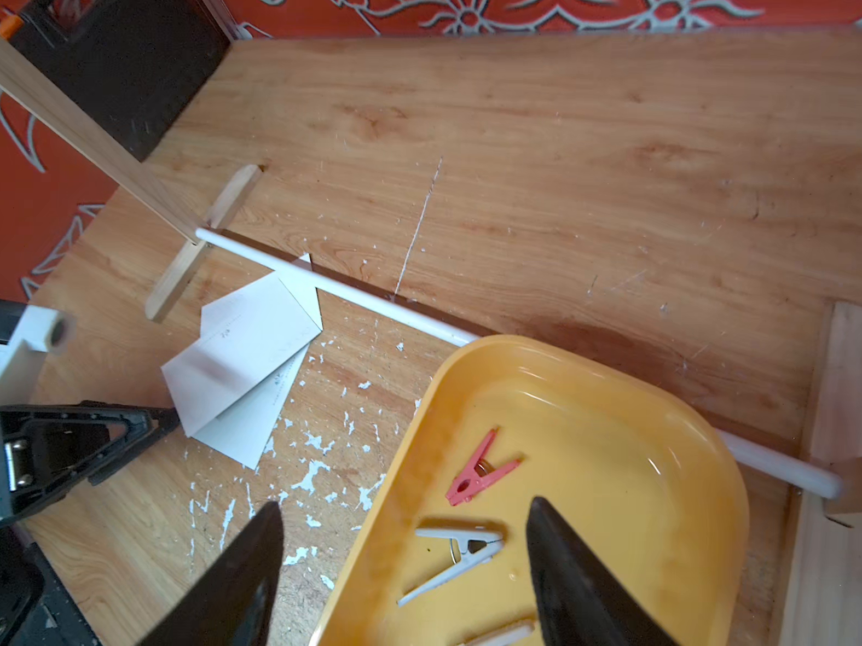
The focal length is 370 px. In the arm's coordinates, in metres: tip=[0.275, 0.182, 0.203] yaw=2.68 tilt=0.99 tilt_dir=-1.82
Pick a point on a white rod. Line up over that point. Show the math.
White rod: at (788, 469)
Spot straight below the gripper: (490, 522)
Offset right in the picture ≈ 0.166 m
Offset up in the picture ≈ 0.026 m
Picture right, in the arm's axes = (cos(yaw), sin(yaw)) = (cos(2.68), sin(2.68)) = (-0.895, 0.445)
Picture up, in the arm's axes = (-sin(yaw), cos(yaw)) = (-0.445, -0.895)
Move = offset right × picture right + offset up × picture up = 0.166 × (-0.895, 0.445) + 0.026 × (-0.445, -0.895) = (-0.160, 0.051) m
Goal = tip + move = (0.275, 0.182) + (-0.160, 0.051) = (0.115, 0.233) m
Length of the move = √((-0.160)² + 0.051²) = 0.168 m
Already lined up (within 0.02 m)? 0.168 ≥ 0.02, so no
